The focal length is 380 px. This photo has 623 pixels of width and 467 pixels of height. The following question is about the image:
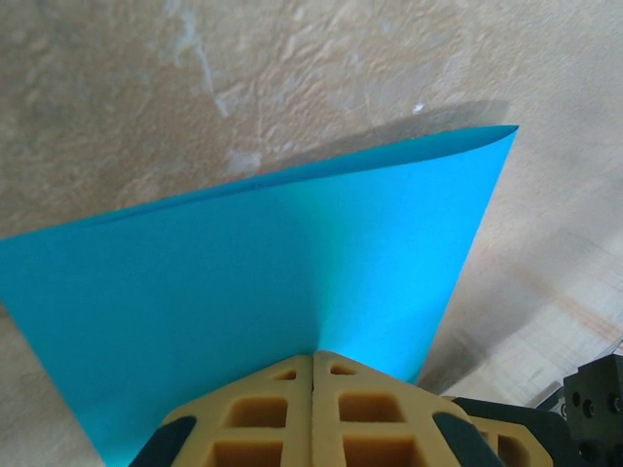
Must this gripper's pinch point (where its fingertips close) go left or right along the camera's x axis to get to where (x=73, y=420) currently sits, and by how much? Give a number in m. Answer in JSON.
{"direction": "left", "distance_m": 0.041}

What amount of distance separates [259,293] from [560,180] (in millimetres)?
112

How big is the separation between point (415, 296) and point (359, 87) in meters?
0.06

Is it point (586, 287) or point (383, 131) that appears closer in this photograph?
point (383, 131)

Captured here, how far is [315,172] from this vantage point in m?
0.06

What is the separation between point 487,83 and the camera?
0.08m

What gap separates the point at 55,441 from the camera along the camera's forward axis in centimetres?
6.5

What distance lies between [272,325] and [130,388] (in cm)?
2.8

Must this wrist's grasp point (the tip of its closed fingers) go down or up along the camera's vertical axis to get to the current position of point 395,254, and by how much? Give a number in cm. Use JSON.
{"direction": "up", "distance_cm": 2.9}

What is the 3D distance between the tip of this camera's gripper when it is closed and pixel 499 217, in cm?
7.2

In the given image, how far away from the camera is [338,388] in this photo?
0.07m

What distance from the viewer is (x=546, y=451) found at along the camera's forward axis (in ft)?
0.41

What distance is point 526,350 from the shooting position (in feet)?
0.78

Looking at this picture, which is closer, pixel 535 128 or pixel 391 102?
pixel 391 102

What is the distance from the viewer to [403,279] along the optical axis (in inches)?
3.79

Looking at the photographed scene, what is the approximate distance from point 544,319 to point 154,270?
0.23 meters

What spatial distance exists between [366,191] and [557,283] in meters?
0.17

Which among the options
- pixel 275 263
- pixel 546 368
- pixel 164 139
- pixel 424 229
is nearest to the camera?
pixel 164 139

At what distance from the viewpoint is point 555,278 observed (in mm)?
185

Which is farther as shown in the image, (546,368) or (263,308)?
(546,368)

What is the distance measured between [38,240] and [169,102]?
0.076ft

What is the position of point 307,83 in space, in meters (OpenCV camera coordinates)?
(0.000, -0.021, 0.055)

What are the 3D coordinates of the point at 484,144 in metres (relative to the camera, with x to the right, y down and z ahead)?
(0.039, -0.019, 0.083)

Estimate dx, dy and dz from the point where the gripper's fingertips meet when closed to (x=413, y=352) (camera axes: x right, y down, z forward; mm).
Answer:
(35, 7, 34)

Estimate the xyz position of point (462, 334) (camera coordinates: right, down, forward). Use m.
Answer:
(0.063, 0.042, 0.152)

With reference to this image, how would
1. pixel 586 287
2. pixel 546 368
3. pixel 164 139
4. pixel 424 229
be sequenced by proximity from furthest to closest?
pixel 546 368
pixel 586 287
pixel 424 229
pixel 164 139

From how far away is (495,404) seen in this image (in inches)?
5.46
